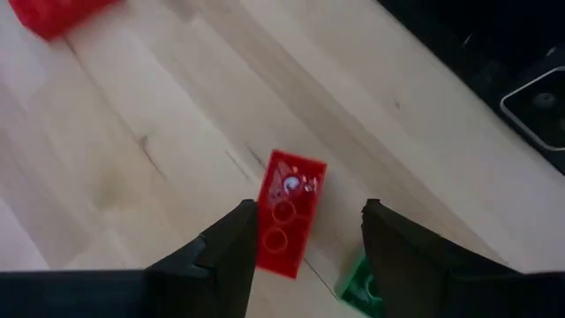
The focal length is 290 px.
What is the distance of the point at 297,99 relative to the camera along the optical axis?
189 mm

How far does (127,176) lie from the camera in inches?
7.29

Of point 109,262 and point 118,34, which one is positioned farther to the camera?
point 118,34

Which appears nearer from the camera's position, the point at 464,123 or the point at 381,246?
the point at 381,246

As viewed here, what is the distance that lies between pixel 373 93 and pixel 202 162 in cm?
12.1

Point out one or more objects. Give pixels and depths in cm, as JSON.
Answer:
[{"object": "small green block", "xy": [361, 284], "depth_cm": 16.7}, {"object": "red block", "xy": [289, 212], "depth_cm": 15.6}]

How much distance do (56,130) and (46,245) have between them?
0.248 ft

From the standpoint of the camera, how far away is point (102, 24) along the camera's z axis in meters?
0.205

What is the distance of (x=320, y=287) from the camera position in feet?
0.554

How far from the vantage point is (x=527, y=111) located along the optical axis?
15.9 cm

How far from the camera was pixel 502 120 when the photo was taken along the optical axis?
0.592ft

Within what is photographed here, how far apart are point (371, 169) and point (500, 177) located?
0.260 ft

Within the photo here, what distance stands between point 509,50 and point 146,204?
0.254 m

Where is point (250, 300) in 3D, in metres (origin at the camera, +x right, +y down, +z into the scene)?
(-0.021, 0.083, 0.169)

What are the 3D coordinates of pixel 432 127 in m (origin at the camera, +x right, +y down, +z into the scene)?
(0.094, -0.022, 0.182)

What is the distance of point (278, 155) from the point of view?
0.530 ft

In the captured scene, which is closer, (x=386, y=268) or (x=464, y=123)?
(x=386, y=268)

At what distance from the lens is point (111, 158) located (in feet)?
0.616
